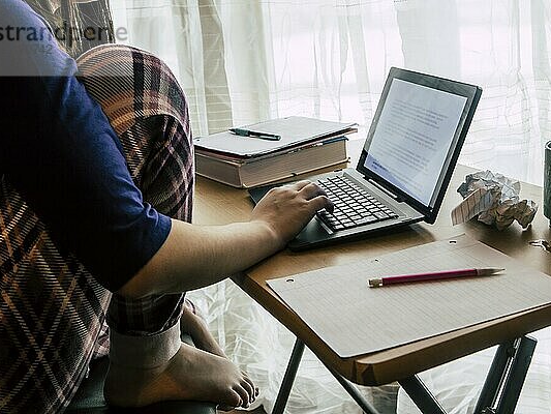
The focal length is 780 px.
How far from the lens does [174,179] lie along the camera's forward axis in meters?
0.90

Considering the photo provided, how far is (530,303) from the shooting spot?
2.48 feet

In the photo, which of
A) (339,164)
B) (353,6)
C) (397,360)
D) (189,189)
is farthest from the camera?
(353,6)

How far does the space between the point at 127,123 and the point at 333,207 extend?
0.33m

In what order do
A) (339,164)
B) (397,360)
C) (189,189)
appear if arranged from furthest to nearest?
1. (339,164)
2. (189,189)
3. (397,360)

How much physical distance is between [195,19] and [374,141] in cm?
64

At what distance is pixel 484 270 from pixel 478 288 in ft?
0.11

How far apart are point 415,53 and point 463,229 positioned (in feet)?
2.14

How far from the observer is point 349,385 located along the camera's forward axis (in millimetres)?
1340

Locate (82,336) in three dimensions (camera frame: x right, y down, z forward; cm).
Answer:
(-21, 14, 84)

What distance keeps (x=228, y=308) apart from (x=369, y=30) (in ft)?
2.29

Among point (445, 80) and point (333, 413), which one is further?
point (333, 413)

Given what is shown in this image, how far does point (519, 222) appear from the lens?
957mm

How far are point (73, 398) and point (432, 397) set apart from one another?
44cm

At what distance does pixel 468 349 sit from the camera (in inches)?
28.1

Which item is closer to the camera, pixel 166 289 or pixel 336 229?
pixel 166 289

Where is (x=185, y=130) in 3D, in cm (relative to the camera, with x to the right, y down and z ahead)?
(-11, -9, 92)

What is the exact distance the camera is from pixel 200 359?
3.41 ft

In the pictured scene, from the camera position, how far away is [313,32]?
5.34 feet

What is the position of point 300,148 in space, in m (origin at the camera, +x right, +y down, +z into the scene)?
(0.04, -0.10, 1.27)

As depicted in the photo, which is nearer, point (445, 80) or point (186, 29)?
point (445, 80)

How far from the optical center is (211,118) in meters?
1.73

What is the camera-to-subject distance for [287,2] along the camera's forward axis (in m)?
1.63
